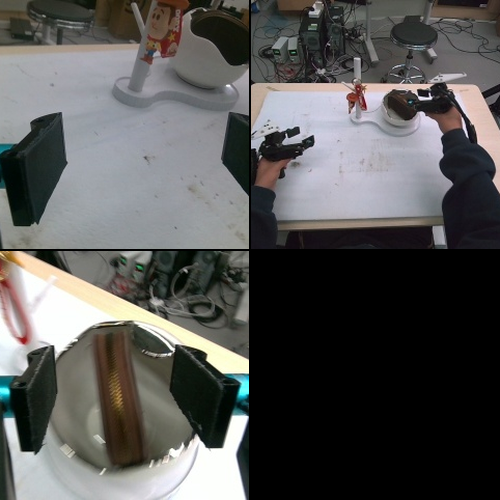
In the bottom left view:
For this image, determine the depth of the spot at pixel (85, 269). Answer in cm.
170.2 centimetres

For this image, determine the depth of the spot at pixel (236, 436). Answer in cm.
26.0 centimetres

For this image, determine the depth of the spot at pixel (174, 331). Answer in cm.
38.7 centimetres

